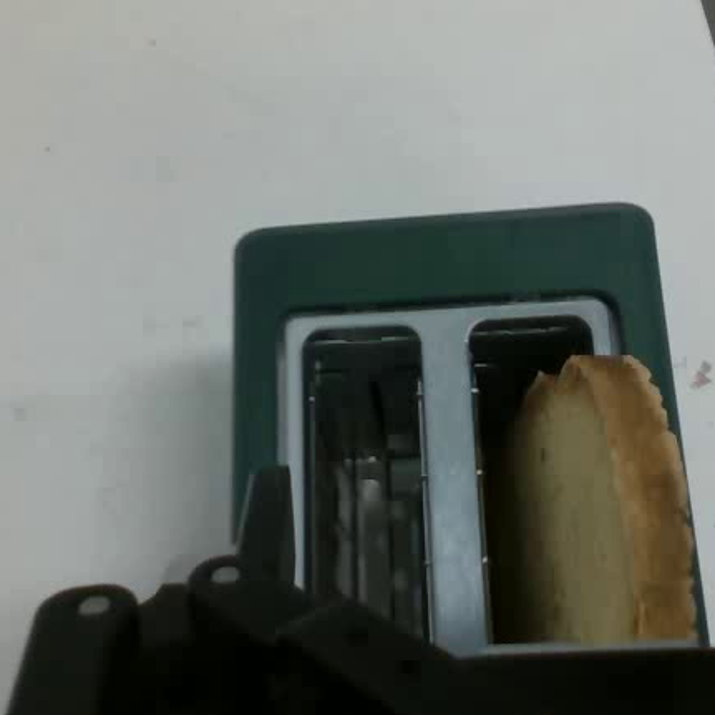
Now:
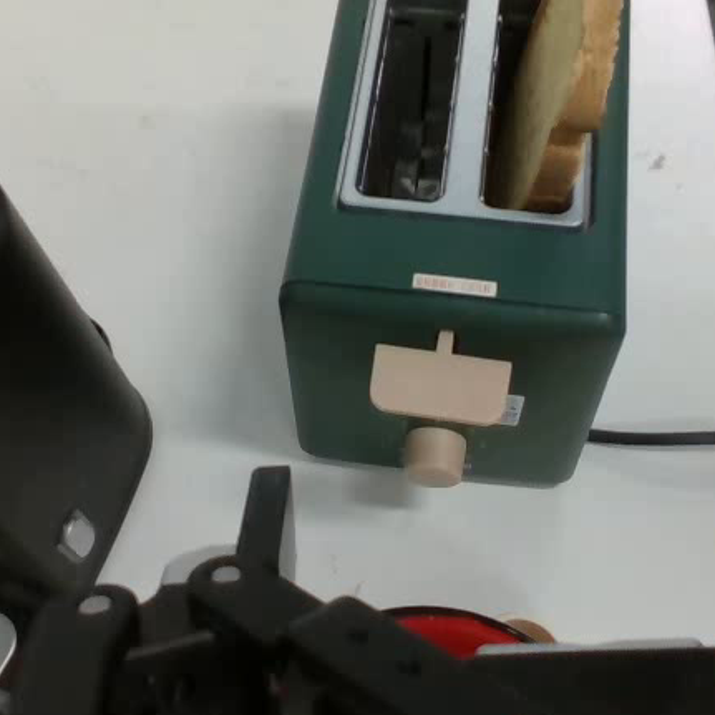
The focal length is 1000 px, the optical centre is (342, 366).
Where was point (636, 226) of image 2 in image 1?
[689, 481]
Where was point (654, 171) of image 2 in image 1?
[700, 387]
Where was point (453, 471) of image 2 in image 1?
out of view
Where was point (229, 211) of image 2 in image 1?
[149, 536]
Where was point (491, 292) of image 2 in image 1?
out of view
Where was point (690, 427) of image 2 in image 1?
out of view
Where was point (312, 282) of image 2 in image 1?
out of view
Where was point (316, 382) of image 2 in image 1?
out of view
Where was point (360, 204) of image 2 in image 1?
out of view
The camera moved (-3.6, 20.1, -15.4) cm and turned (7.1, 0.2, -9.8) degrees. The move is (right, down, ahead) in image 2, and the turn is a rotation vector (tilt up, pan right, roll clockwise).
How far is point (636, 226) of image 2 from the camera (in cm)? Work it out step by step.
Match in image 1: (689, 481)
Lens distortion: small
Without the rotation = (689, 481) rotated by (-7.1, -0.2, 9.8) degrees = (658, 667)
Parallax in y = 667 − 226 = 441 px
Pixels from centre = 667 − 366 = 301 px
Depth = (focal length × move down − pixels from centre × move ahead) ÷ parallax = (1000 × 20.1 − 301 × (-15.4)) ÷ 441 = (20100 − (-4635.4)) ÷ 441 = 24735.4 ÷ 441 = 56.1 cm
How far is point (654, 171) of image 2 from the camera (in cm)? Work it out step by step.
Match in image 1: (700, 387)
Lens distortion: small
Without the rotation = (700, 387) rotated by (-7.1, -0.2, 9.8) degrees = (682, 573)
Parallax in y = 573 − 171 = 402 px
Pixels from centre = 573 − 366 = 207 px
Depth = (focal length × move down − pixels from centre × move ahead) ÷ parallax = (1000 × 20.1 − 207 × (-15.4)) ÷ 402 = (20100 − (-3187.8)) ÷ 402 = 23287.8 ÷ 402 = 57.9 cm
